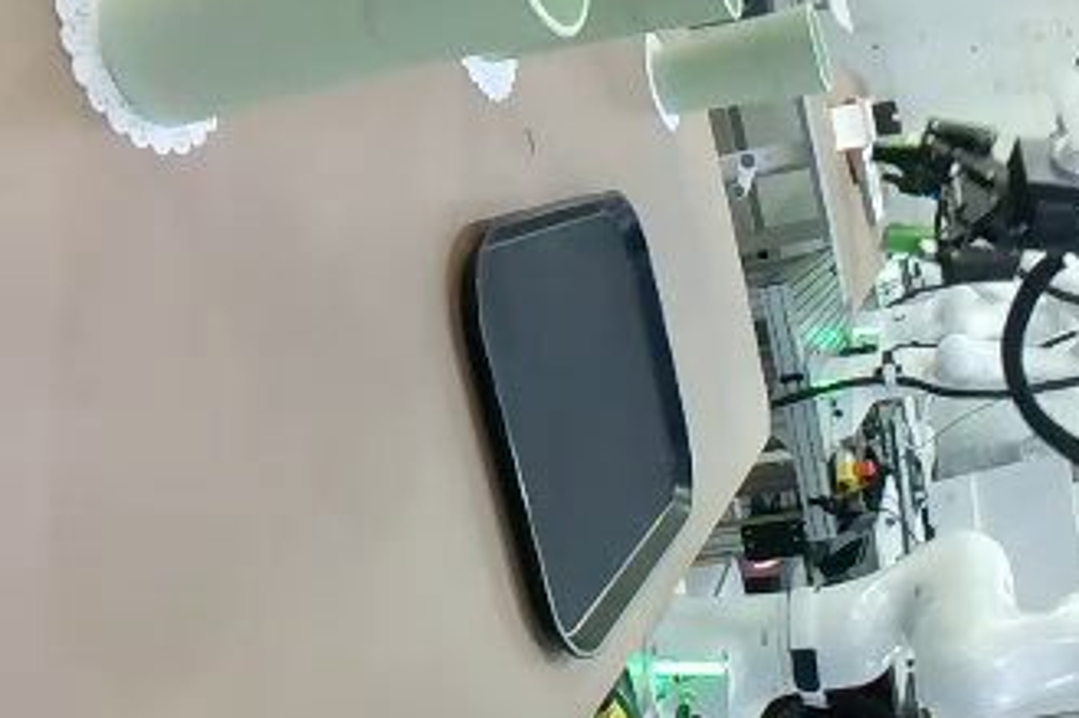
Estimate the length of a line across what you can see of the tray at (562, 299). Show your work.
Physical size: about 26.4 cm
Opposite edges: (539, 212), (627, 605)
Apparent size = sqrt((627 - 539)^2 + (605 - 212)^2) = 403 px
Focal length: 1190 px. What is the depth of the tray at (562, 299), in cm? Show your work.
Distance = focal length * physical size / apparent size = 1190 * 26.4 / 403 = 78.0 cm
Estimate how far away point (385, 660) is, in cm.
51.8
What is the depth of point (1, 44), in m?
0.336
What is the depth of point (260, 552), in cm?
44.3
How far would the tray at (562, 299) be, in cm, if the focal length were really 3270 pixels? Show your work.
Distance = focal length * physical size / apparent size = 3270 * 26.4 / 403 = 214.2 cm
